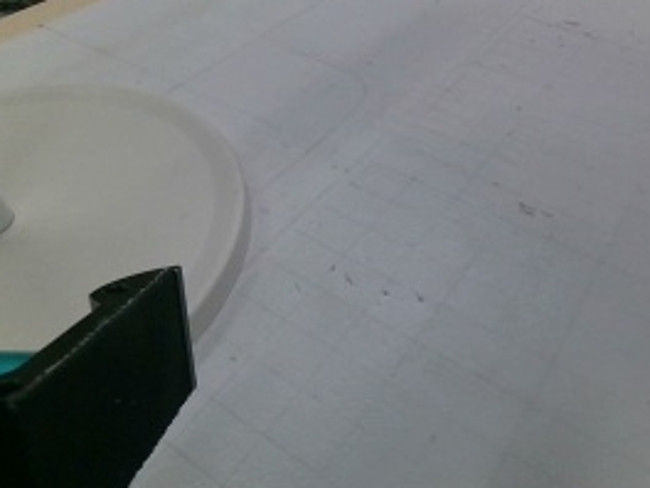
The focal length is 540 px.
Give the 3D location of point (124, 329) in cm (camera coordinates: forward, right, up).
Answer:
(8.2, -2.9, -1.3)

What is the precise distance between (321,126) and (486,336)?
151mm

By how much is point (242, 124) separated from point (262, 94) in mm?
30

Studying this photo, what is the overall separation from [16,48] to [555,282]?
0.352m

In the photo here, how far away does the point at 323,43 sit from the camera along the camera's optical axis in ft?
1.166

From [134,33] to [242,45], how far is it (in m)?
0.074

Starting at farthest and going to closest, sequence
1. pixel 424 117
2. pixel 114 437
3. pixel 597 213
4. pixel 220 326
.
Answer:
pixel 424 117 > pixel 597 213 > pixel 220 326 > pixel 114 437

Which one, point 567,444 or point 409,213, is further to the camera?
point 409,213

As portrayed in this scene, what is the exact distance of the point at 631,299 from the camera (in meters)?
0.205

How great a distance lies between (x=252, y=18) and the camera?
383 mm

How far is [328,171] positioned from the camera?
27.0 centimetres

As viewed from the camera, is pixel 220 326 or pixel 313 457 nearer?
pixel 313 457

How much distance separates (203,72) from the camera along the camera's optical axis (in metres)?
0.337

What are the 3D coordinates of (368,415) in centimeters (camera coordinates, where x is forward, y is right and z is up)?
(18.1, 1.5, -5.9)

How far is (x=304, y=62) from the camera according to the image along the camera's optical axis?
0.340 metres

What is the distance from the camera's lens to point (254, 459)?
0.572 feet

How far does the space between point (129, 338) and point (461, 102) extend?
26.4 cm

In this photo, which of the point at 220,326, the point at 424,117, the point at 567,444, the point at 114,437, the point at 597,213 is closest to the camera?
the point at 114,437

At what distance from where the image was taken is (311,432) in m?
0.179

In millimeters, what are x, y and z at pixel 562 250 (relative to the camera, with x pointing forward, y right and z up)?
(225, 105, -3)

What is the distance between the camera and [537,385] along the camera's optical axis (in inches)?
7.21

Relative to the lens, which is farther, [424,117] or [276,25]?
[276,25]

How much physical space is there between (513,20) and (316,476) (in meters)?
0.335
